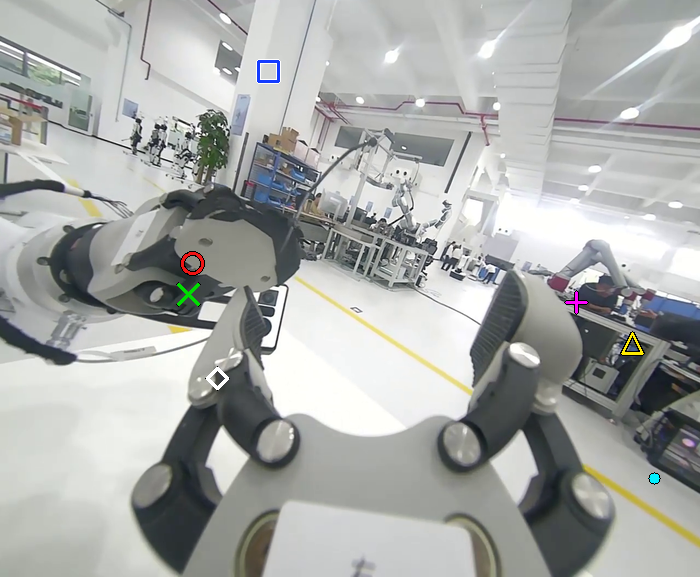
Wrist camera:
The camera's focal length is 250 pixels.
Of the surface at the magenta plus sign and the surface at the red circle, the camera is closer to the surface at the red circle.
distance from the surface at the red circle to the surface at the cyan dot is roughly 319cm
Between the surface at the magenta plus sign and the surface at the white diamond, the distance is 377cm.
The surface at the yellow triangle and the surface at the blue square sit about 634cm from each other.
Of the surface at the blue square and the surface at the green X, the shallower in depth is the surface at the green X.
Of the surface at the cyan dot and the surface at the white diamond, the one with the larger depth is the surface at the cyan dot.
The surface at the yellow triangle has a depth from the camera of 251cm.
